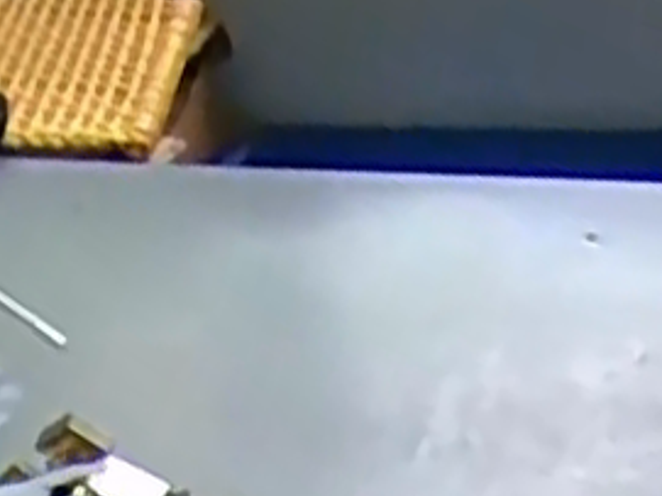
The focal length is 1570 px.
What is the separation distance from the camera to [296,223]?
121.1 centimetres

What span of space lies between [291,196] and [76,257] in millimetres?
176

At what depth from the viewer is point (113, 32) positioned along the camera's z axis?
1.68m

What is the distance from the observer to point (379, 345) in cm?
102.6

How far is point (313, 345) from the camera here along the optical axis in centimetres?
101.6

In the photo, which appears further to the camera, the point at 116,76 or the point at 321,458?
the point at 116,76

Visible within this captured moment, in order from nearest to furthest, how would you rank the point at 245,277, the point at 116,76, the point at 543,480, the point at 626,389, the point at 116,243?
1. the point at 543,480
2. the point at 626,389
3. the point at 245,277
4. the point at 116,243
5. the point at 116,76

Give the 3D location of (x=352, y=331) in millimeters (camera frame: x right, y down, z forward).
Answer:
(15, 55, 1040)

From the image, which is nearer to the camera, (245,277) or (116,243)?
(245,277)

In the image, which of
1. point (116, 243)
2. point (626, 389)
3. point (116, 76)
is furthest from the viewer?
point (116, 76)

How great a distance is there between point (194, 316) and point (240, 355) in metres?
0.10

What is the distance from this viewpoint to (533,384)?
1.01 m

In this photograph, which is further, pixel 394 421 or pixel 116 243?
pixel 116 243

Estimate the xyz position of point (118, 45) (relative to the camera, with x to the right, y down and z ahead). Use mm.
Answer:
(-219, -210, 1659)

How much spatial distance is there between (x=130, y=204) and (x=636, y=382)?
0.52 meters

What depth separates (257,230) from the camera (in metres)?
1.22

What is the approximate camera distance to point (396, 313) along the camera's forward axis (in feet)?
3.48

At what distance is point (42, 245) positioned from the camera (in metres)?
1.30

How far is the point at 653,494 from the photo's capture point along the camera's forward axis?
34.94 inches

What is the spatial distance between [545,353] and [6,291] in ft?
1.44

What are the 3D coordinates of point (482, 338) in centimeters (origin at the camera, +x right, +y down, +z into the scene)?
(10.0, 6.0, 103.1)

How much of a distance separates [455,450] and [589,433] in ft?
0.28

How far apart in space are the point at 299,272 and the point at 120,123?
478 mm
